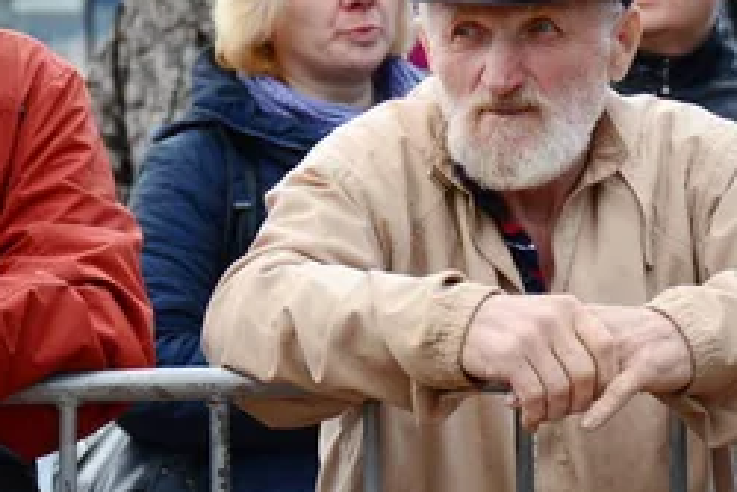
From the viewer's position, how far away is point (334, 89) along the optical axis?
9.16 m

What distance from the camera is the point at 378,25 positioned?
9.09 m

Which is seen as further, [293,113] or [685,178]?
[293,113]

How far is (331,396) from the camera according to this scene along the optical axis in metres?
6.35

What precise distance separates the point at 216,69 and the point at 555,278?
2.56m

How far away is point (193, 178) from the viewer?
338 inches

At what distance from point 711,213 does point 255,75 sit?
2458 mm

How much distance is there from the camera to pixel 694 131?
22.0 ft

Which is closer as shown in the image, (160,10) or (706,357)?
(706,357)

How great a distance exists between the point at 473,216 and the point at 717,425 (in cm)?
59

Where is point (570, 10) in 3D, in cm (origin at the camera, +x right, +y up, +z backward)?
(26, 30, -668)

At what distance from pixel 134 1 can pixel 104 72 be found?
17 cm

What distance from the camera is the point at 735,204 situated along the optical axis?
6571 mm

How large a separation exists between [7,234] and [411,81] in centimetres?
283

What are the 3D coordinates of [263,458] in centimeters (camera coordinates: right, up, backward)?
(-16, -33, -825)

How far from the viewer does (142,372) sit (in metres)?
6.56

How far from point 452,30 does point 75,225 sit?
54 cm

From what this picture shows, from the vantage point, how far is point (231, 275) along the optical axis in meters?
6.57

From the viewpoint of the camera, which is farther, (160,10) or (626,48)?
(160,10)

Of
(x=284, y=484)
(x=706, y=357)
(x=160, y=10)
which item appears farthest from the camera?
(x=160, y=10)

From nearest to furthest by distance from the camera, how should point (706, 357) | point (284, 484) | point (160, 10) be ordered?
point (706, 357)
point (284, 484)
point (160, 10)

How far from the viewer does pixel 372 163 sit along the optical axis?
667 centimetres

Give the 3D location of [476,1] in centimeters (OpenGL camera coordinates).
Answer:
(13, 31, -661)
